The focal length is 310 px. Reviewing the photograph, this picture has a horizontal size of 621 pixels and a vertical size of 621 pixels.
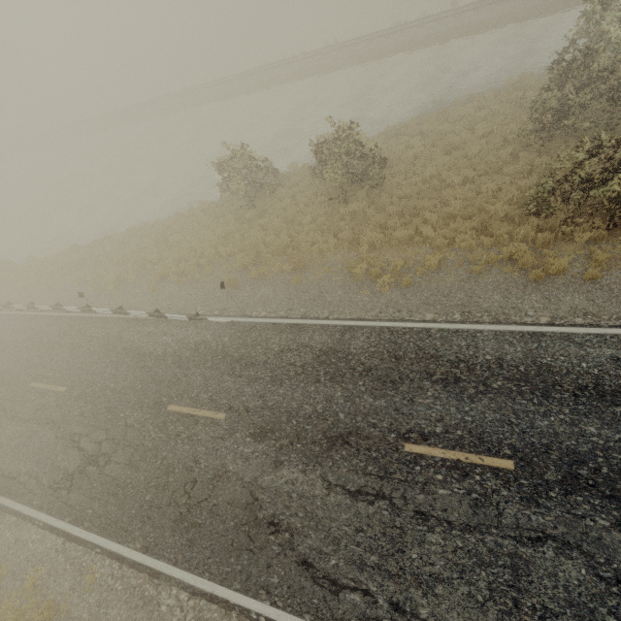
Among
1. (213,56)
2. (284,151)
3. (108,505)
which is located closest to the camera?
(108,505)

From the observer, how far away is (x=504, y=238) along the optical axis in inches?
422

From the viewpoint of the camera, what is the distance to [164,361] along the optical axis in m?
11.4

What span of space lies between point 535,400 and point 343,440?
181 inches

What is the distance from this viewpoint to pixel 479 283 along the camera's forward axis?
993 cm

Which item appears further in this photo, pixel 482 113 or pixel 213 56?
pixel 213 56

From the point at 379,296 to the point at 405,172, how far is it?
7.83 meters

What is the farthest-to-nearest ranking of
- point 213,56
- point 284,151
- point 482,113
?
point 213,56
point 284,151
point 482,113

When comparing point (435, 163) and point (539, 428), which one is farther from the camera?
point (435, 163)

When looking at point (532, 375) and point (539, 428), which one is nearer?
point (539, 428)

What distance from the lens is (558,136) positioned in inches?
517

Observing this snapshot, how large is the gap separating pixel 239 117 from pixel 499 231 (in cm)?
2711

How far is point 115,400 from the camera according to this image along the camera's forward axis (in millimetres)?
10938

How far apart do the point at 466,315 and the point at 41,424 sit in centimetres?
1512

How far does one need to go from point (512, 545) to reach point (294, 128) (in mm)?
25674

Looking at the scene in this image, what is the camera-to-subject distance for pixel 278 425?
28.4 feet

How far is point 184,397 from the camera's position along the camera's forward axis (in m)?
10.2

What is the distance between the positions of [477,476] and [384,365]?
3.34 meters

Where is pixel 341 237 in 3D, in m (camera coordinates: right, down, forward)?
(1.28, -3.07, 13.02)

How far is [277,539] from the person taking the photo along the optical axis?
7.07 m

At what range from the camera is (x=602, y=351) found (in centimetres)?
754

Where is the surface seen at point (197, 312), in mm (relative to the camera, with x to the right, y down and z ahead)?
(-4571, 98, 12555)
